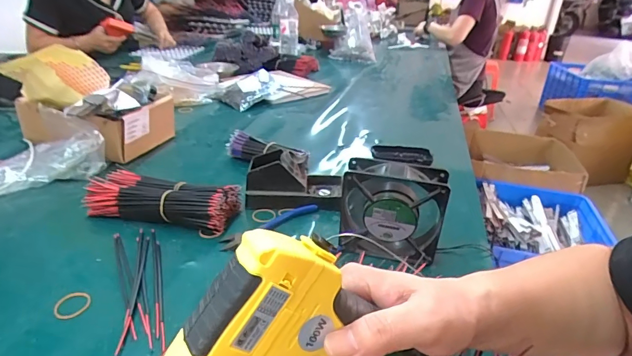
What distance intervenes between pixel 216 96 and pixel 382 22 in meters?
1.455

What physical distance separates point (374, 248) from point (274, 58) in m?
1.071

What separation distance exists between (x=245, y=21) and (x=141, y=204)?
6.309ft

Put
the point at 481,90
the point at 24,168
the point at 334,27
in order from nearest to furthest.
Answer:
the point at 24,168 < the point at 334,27 < the point at 481,90

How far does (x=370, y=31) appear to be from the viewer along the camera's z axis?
6.741ft

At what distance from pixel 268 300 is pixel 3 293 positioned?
41.7cm

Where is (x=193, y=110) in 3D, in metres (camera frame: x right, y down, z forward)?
(-0.311, -0.171, 1.015)

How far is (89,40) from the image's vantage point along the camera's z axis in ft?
4.766

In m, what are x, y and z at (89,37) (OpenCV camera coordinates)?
(-0.804, -0.498, 1.416)

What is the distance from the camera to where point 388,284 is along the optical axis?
8.86 inches

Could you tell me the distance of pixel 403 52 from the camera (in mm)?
1806

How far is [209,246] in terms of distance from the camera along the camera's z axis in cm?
51.9

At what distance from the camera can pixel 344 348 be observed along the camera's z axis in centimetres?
19.0

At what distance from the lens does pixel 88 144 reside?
648mm

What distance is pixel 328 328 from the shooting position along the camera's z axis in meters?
0.196

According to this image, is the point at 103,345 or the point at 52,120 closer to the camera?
the point at 103,345

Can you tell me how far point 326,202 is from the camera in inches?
23.48

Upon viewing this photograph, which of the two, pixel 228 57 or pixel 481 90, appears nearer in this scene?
pixel 228 57

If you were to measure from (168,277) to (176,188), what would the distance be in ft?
0.504

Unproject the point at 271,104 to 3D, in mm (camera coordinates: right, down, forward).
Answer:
(-120, -196, 1064)

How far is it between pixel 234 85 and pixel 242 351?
1.026 meters

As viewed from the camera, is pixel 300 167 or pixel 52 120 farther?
pixel 52 120

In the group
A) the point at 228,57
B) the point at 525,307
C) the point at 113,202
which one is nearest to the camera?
the point at 525,307
